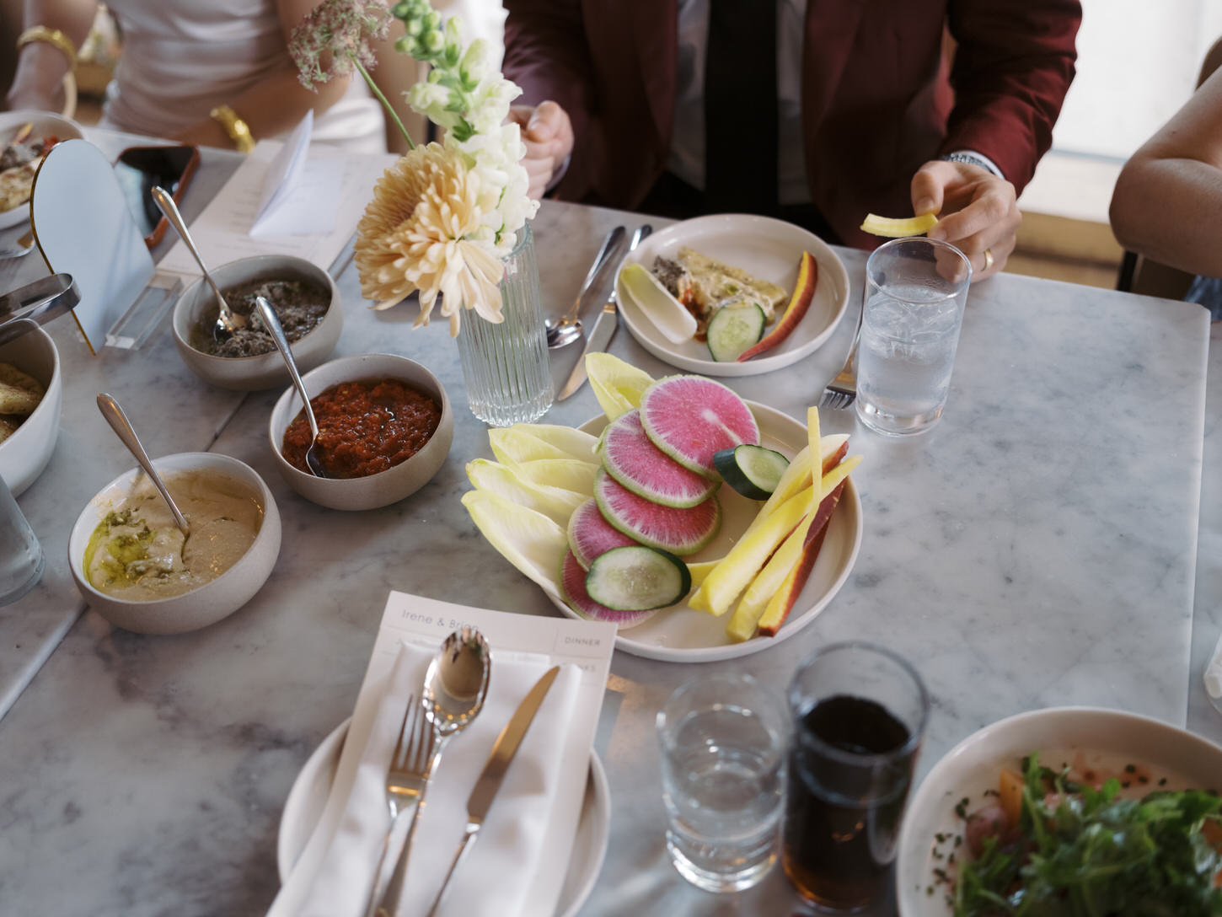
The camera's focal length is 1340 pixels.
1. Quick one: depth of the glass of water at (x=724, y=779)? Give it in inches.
27.1 inches
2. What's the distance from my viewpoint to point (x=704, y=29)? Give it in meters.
1.239 meters
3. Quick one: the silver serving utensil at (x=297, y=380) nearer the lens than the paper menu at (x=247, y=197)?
yes
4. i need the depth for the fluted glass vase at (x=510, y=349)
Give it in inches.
35.3 inches
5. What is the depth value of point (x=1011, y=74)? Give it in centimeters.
112.7 centimeters
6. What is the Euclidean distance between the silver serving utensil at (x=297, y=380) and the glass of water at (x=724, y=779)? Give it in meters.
0.398 meters
